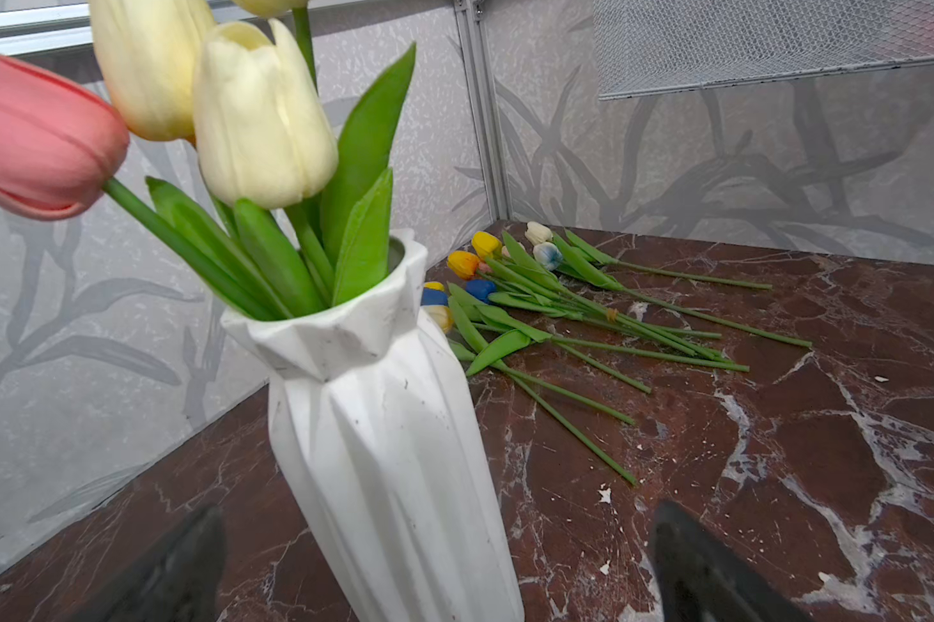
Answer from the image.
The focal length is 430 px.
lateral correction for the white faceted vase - left by 1.9 centimetres
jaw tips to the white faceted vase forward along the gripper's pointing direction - 4.4 centimetres
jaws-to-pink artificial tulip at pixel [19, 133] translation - left by 9.6 centimetres, up by 7.1 centimetres, forward by 4.3 centimetres
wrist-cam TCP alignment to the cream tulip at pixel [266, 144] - left by 4.1 centimetres, up by 6.8 centimetres
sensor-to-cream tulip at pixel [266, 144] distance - 10.7 centimetres
